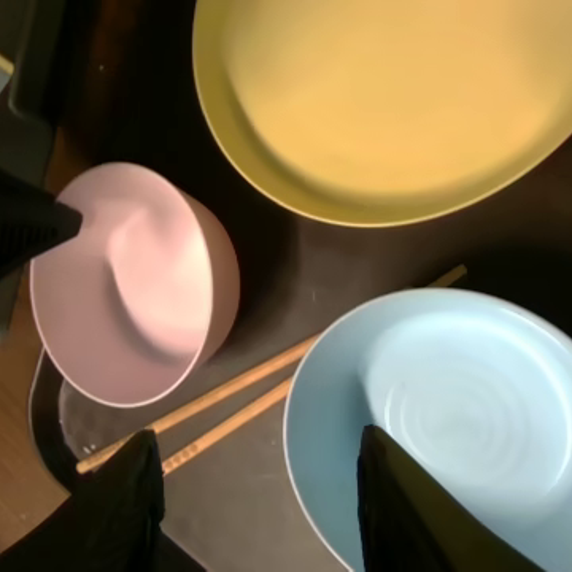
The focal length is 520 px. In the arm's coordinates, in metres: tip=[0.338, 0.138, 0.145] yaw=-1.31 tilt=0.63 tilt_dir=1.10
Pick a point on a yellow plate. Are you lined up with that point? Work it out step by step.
Yellow plate: pixel (517, 61)
Where the gripper would land if lowered straight down: (411, 357)
Error right in the image ≈ 0.040 m
Error up in the image ≈ 0.121 m
Image right, in the arm's axes = (cos(yaw), sin(yaw)) = (cos(-1.31), sin(-1.31)) = (0.258, -0.966)
Image up, in the arm's axes = (-sin(yaw), cos(yaw)) = (0.966, 0.258)
Move = error right × image right + error up × image up = 0.040 × (0.258, -0.966) + 0.121 × (0.966, 0.258) = (0.127, -0.007) m
Target = tip + move = (0.338, 0.138) + (0.127, -0.007) = (0.465, 0.131) m
Distance to move = √(0.127² + (-0.007)²) = 0.127 m
Lined up (within 0.02 m)? 0.127 ≥ 0.02, so no
